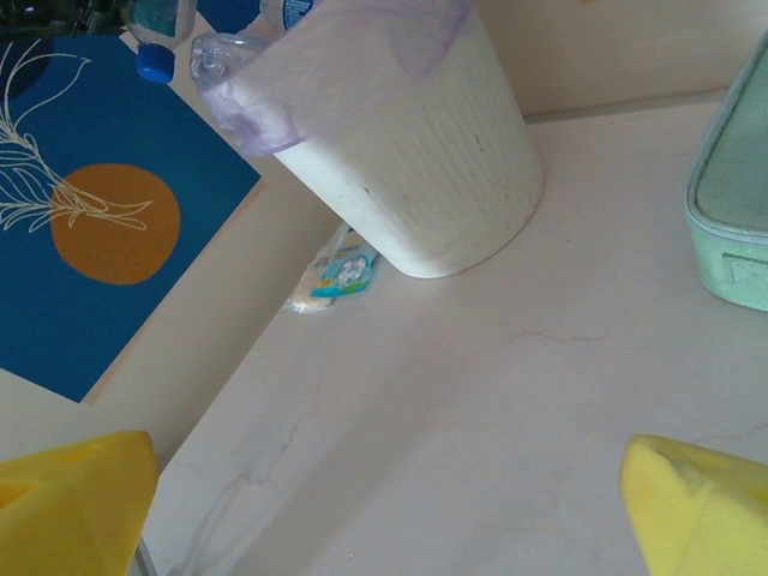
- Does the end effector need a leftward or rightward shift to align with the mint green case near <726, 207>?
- From what I can see, right.
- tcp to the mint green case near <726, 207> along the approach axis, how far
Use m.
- About 0.211 meters.
